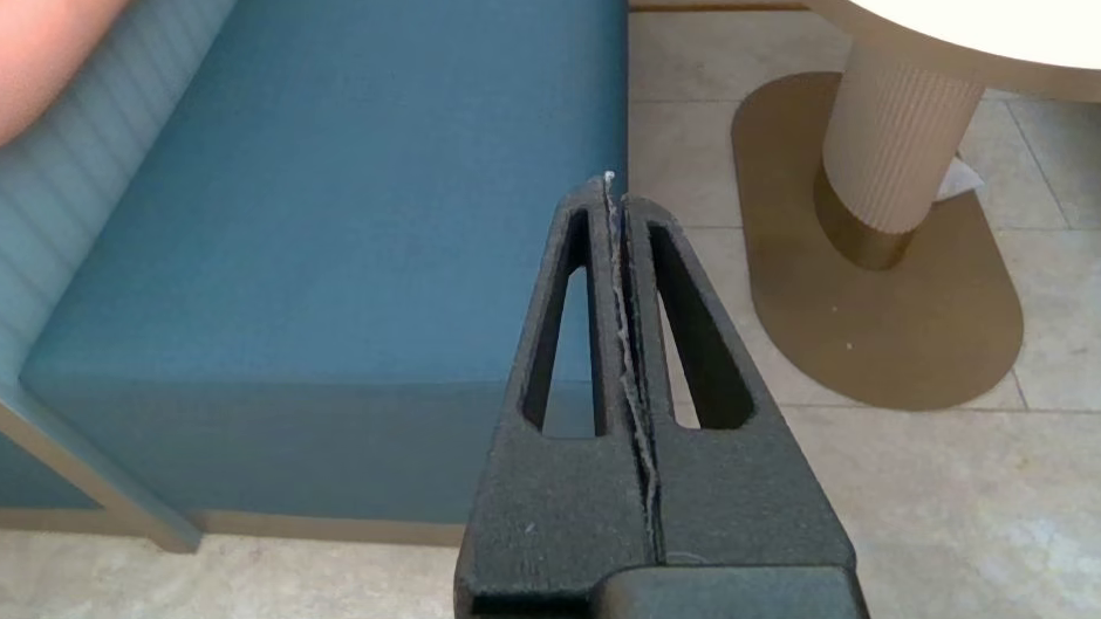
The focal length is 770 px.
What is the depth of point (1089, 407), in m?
1.047
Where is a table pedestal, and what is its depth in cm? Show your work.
Location: (889, 309)
Edges: (846, 71), (905, 409)
Size in the image = sqrt((905 - 846)**2 + (409 - 71)**2) = 343 px
Physical size ~ 48.4 cm
Depth = focal length * physical size / size in the image = 770 * 48.4 / 343 = 108.7 cm
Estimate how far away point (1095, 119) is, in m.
1.400
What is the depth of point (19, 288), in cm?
60.4
